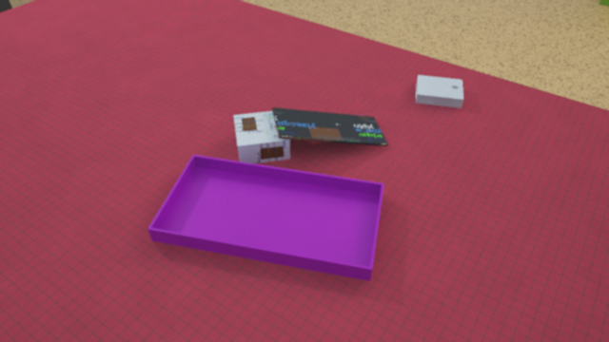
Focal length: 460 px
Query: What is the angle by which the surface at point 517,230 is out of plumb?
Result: About 90 degrees.
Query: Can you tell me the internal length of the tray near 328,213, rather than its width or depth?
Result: About 0.264 m.
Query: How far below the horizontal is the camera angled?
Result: About 43 degrees.
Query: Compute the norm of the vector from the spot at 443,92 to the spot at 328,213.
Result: About 0.331 m.
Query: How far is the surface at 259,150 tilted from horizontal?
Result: About 90 degrees.
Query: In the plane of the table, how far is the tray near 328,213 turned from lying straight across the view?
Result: About 12 degrees.
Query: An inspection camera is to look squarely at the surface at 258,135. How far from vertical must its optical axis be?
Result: About 0 degrees.
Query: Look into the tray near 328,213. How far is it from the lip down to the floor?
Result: About 0.020 m.
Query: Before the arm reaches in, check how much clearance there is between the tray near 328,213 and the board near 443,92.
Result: About 0.236 m.
